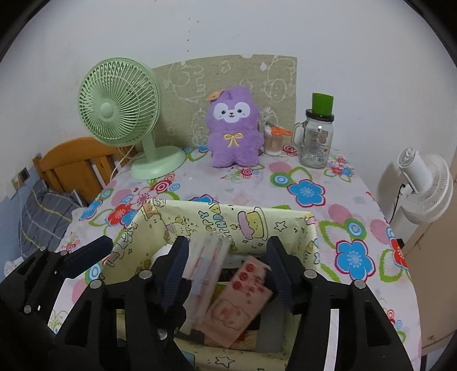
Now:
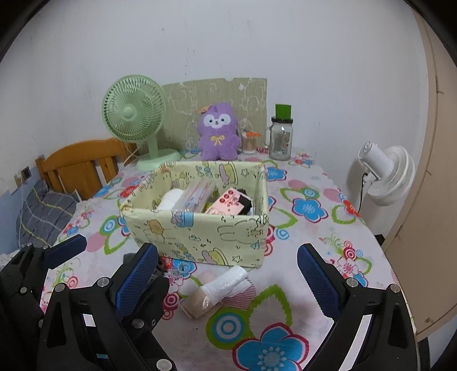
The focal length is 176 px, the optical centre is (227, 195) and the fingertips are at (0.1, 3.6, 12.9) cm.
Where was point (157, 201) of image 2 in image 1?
[144, 266]
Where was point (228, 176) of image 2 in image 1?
[253, 229]
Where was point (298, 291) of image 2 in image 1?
out of view
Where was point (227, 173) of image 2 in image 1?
[251, 225]
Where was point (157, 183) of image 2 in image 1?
[140, 237]
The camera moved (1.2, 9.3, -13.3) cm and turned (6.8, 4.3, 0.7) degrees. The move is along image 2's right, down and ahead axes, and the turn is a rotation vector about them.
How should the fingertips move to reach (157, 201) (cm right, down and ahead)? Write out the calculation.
Match in image 1: (144, 266)
Lens distortion: too large to triangulate
Estimated depth ≈ 29.4 cm
Right of the camera ≈ -12.3 cm
Down from the camera ≈ 1.0 cm
Offset = (right, down, depth) − fingertips = (-12.3, 1.0, 29.4) − (0.1, 3.6, 12.9) = (-12.4, -2.6, 16.5) cm
Is that point where the fingertips would close? no
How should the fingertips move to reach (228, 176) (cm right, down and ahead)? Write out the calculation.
Match in image 1: (253, 229)
Lens distortion: small
Corrected for the turn = (253, 229) rotated by (-6.8, -4.3, -0.7) degrees = (241, 251)
Parallax in y = 251 − 176 = 75 px
Pixels from centre = 251 − 195 = 56 px
Depth = (focal length × move down − pixels from centre × move ahead) ÷ parallax = (176 × 9.3 − 56 × (-13.3)) ÷ 75 = (1636.8 − (-744.8)) ÷ 75 = 2381.6 ÷ 75 = 31.8 cm
Right of the camera = (x − centre x) × depth ÷ focal length = (228 − 227) × 31.8 ÷ 176 = 0.2 cm
Down from the camera = (y − centre y) × depth ÷ focal length = (176 − 195) × 31.8 ÷ 176 = -3.4 cm
Offset = (right, down, depth) − fingertips = (0.2, -3.4, 31.8) − (0.1, 3.6, 12.9) = (0.1, -7.0, 18.9) cm
Is that point where the fingertips would close? no
